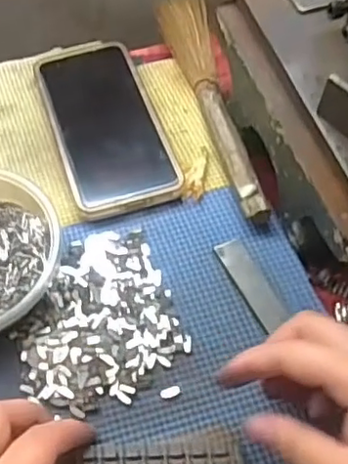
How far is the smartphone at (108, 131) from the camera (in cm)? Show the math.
Edge pixels: (86, 44), (137, 210)
Physical span across the line of sight ≈ 12.8 cm
Apparent span = √((137 - 86)² + (210 - 44)²) = 174 px
Focal length ≈ 600 px
Depth = focal length × physical span / apparent span = 600 × 12.8 / 174 = 44.1 cm
